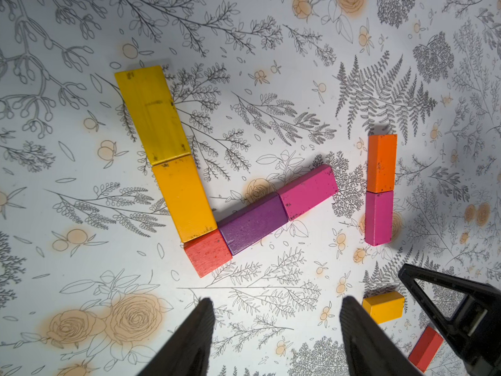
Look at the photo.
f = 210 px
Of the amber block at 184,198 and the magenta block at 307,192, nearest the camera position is the amber block.
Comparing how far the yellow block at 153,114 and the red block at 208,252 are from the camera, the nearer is the yellow block.
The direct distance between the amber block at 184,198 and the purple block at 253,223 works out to 0.061 m.
